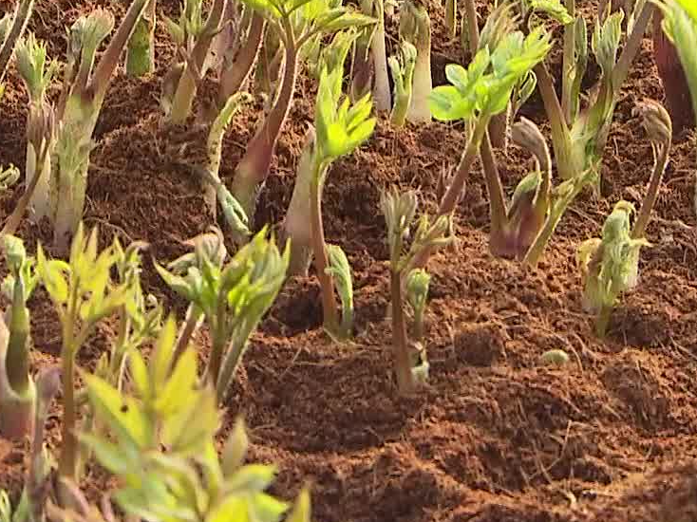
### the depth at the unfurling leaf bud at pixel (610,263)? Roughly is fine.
1.60 meters

